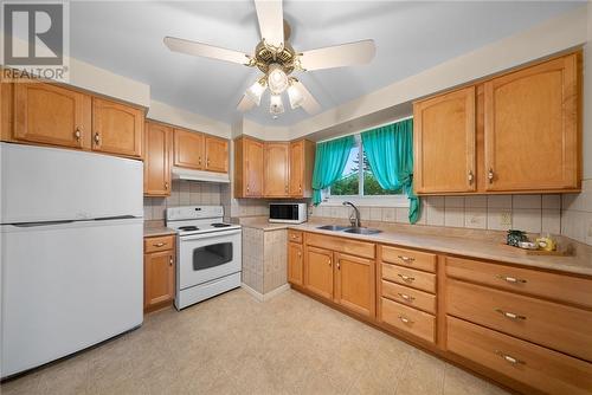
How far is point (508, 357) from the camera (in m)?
1.22
